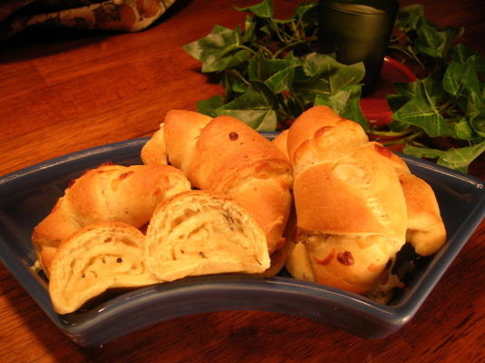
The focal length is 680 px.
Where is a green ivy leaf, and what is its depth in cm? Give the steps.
Location: (423, 113)
Edge pixels: (408, 101), (449, 135)
Apparent size = √((449 − 408)² + (135 − 101)²) = 53 px
Actual size ≈ 3.9 cm
Depth = focal length × actual size ÷ apparent size = 680 × 3.9 ÷ 53 = 50.0 cm
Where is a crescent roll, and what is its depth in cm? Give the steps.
Location: (353, 204)
Edge pixels: (313, 108), (380, 279)
Apparent size = √((380 − 313)² + (279 − 108)²) = 184 px
Actual size ≈ 9.5 cm
Depth = focal length × actual size ÷ apparent size = 680 × 9.5 ÷ 184 = 35.1 cm
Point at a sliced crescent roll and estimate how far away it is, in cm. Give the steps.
Location: (106, 202)
Edge pixels: (32, 235), (177, 170)
Apparent size = √((177 − 32)² + (235 − 170)²) = 159 px
Actual size ≈ 8.8 cm
Depth = focal length × actual size ÷ apparent size = 680 × 8.8 ÷ 159 = 37.6 cm
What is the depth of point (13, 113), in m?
0.57
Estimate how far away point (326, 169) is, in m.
0.36
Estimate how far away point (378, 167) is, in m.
0.35
